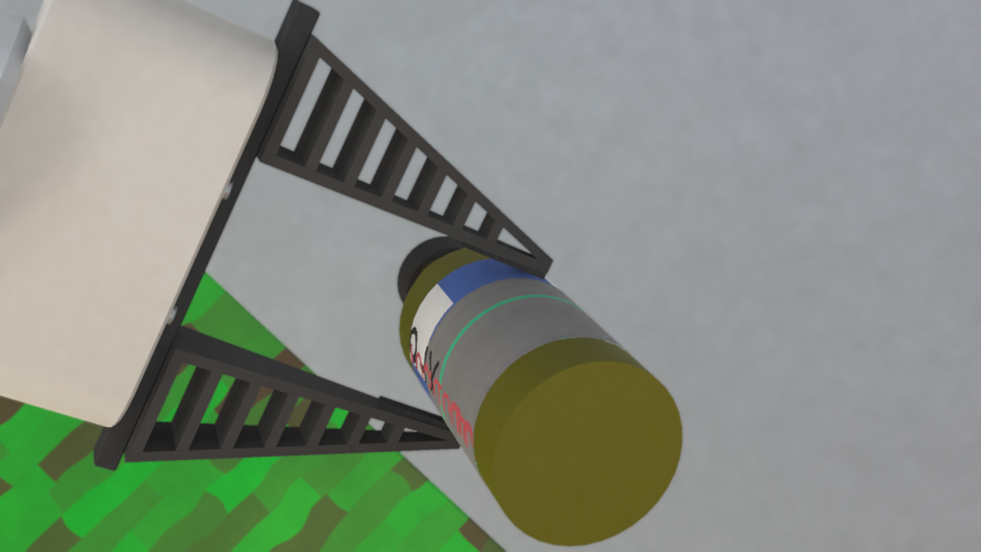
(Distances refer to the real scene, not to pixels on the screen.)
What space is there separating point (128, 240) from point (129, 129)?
0.026 metres

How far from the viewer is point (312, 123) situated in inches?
12.11

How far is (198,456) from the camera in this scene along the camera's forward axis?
315mm

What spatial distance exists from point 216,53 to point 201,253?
52 millimetres

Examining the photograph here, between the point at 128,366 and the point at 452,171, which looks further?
the point at 452,171

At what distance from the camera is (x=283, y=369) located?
0.325 m

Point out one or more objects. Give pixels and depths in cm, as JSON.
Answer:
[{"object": "bottle", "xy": [536, 395], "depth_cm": 27.5}]

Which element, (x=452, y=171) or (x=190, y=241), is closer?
(x=190, y=241)

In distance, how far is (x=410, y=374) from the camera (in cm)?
147.3

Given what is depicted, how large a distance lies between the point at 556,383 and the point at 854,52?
1.479 metres

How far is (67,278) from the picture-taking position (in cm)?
28.2

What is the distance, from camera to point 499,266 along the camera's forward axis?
339 mm

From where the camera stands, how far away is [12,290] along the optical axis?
27.9cm

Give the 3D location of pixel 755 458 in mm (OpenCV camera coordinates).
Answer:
(312, 215, 1431)

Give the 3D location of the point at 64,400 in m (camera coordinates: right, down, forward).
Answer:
(-0.103, 0.030, 0.293)

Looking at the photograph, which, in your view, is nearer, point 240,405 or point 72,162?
point 72,162

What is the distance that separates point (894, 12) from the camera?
65.42 inches

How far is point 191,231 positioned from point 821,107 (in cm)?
143.0
